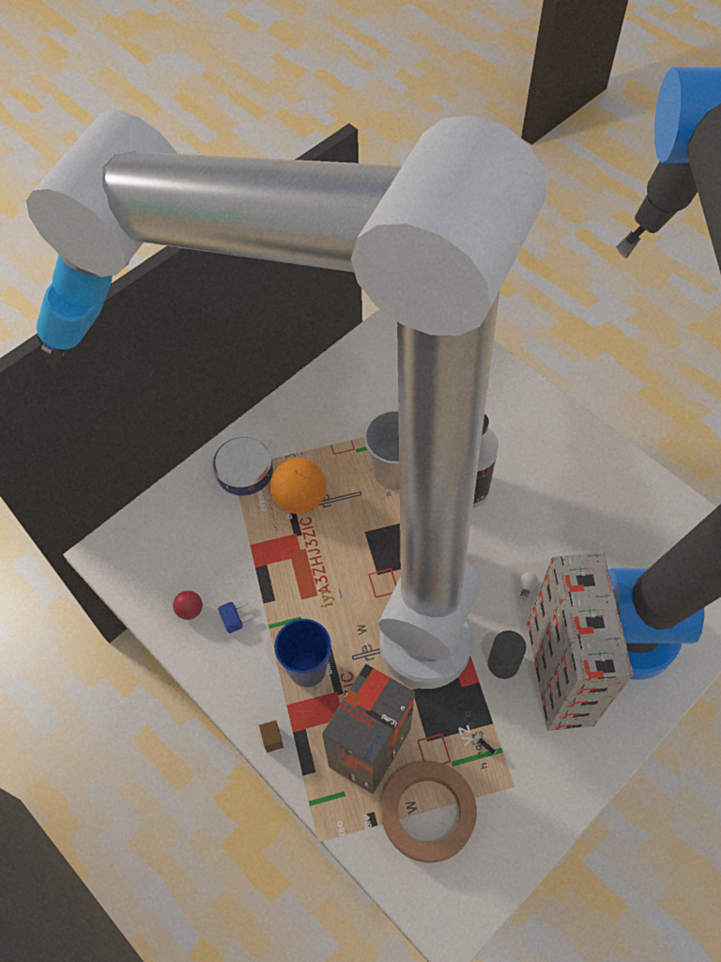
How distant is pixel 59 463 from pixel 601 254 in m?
1.585

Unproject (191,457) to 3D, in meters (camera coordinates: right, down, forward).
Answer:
(-0.255, -0.035, 1.407)

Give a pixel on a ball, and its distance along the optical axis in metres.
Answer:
(188,605), 1.249 metres

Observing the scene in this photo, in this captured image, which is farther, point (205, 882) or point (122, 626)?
point (122, 626)

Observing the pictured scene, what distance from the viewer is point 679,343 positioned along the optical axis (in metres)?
2.291

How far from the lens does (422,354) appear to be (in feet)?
2.168

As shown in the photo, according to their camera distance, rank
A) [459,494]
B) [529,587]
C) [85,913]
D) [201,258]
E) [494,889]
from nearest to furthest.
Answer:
[459,494]
[494,889]
[529,587]
[201,258]
[85,913]

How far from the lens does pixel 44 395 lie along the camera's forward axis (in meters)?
1.311

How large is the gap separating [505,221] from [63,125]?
2.513 meters

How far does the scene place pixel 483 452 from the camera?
1238 mm

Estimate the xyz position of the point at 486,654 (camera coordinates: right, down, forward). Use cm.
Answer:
(16.8, 23.1, 124.7)

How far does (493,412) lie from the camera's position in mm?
1437

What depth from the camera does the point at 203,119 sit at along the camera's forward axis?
8.924 ft

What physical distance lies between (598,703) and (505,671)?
139 millimetres

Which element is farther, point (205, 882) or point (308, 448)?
point (205, 882)

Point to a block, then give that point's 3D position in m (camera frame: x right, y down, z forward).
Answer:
(271, 736), at (-0.110, 0.317, 1.166)

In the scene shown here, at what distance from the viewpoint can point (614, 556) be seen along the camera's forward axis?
1314 mm

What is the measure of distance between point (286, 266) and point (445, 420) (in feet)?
2.902

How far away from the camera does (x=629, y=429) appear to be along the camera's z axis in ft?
7.121
